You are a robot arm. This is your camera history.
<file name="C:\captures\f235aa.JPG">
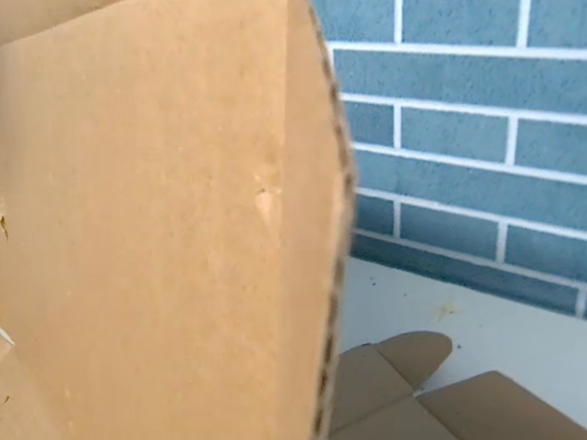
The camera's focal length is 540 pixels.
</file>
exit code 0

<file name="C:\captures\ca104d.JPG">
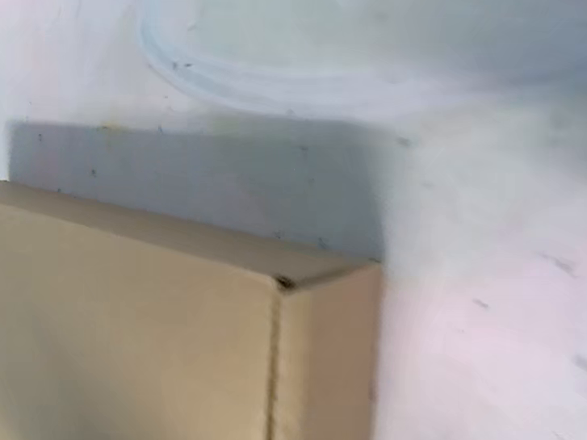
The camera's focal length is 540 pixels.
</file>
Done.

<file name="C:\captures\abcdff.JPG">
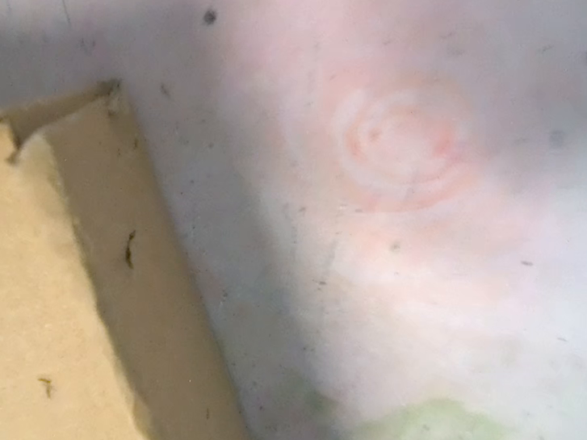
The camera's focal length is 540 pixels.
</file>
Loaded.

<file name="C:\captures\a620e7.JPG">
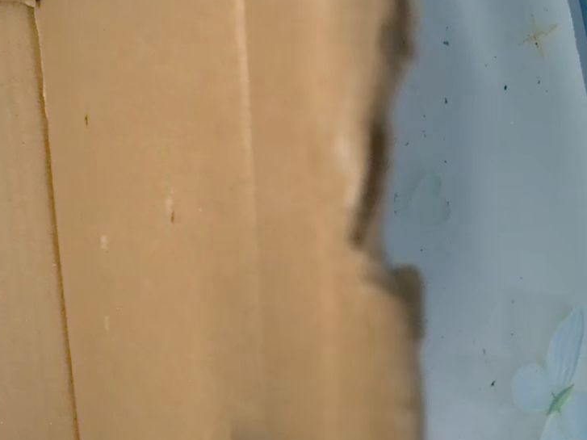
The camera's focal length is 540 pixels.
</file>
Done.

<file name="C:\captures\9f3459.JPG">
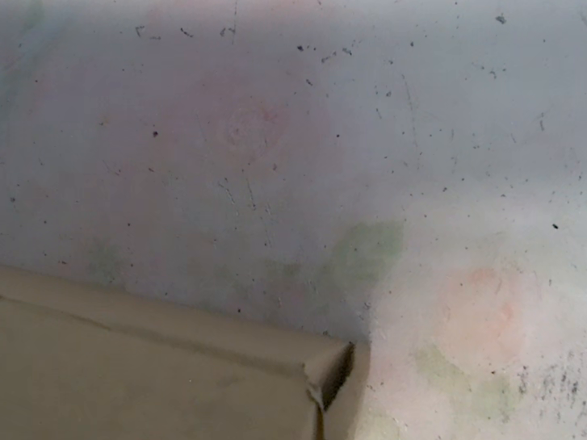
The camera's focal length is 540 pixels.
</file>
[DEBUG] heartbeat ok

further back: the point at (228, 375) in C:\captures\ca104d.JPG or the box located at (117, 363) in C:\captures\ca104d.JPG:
the box located at (117, 363) in C:\captures\ca104d.JPG
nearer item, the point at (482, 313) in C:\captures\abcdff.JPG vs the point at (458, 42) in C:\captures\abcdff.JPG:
the point at (458, 42) in C:\captures\abcdff.JPG
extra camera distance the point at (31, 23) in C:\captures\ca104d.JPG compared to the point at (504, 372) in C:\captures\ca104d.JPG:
15.8 cm
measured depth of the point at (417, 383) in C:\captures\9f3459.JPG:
27.1 cm
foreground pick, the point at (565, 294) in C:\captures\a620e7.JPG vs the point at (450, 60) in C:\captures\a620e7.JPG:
the point at (450, 60) in C:\captures\a620e7.JPG
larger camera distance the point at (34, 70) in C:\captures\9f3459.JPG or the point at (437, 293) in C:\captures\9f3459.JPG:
the point at (34, 70) in C:\captures\9f3459.JPG
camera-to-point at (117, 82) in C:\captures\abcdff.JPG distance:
13.2 cm
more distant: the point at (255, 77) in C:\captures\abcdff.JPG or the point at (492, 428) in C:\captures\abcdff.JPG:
the point at (492, 428) in C:\captures\abcdff.JPG
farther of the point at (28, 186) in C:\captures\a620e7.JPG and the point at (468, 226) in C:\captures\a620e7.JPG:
the point at (468, 226) in C:\captures\a620e7.JPG
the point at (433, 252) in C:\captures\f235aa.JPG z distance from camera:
49.7 cm
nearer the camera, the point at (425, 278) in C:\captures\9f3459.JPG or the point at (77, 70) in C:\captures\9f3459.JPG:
the point at (425, 278) in C:\captures\9f3459.JPG
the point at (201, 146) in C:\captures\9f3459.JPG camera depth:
31.0 cm
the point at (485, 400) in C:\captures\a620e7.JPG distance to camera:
40.2 cm
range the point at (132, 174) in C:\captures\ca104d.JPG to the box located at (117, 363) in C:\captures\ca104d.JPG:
10.7 cm
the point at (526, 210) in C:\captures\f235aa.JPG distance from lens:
43.4 cm
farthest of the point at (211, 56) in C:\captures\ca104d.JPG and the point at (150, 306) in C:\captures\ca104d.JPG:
the point at (211, 56) in C:\captures\ca104d.JPG
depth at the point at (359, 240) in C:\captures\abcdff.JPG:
15.1 cm
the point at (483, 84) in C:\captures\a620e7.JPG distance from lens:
37.5 cm
